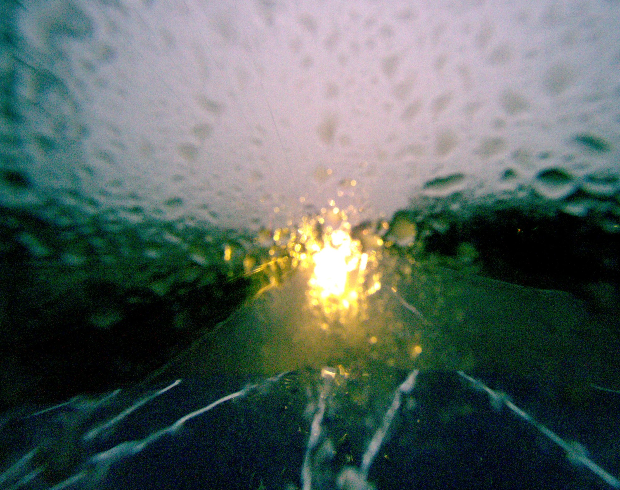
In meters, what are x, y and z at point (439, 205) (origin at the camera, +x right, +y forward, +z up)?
(14.38, 26.90, 4.33)

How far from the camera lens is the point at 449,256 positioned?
21139 millimetres

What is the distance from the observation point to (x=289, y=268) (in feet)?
50.9

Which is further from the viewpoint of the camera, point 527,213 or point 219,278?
point 527,213

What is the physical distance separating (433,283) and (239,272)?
6.87m

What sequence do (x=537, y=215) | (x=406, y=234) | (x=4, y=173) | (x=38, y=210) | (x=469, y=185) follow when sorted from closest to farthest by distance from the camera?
(x=4, y=173) → (x=38, y=210) → (x=537, y=215) → (x=469, y=185) → (x=406, y=234)

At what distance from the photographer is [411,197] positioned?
1233 inches

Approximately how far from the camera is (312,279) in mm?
11031

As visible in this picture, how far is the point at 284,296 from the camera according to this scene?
7.79 m

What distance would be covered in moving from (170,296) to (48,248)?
1084 centimetres

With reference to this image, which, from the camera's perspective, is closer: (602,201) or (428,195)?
(602,201)

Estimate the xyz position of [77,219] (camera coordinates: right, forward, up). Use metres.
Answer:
(-9.60, 11.49, 1.05)

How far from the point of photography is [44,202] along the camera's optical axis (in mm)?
10074

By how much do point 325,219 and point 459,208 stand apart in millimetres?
51999

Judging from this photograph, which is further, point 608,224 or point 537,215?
point 537,215

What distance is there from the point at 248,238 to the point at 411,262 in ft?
34.7

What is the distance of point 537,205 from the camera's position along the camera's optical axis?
1273cm

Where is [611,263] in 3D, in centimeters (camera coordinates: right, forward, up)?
(1129, 857, -68)

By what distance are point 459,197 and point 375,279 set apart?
24.3 metres

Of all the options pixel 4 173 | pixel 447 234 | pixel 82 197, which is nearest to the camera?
pixel 4 173

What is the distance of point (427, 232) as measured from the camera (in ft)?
101

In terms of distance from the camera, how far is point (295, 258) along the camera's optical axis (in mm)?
23174

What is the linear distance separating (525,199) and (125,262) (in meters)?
60.7
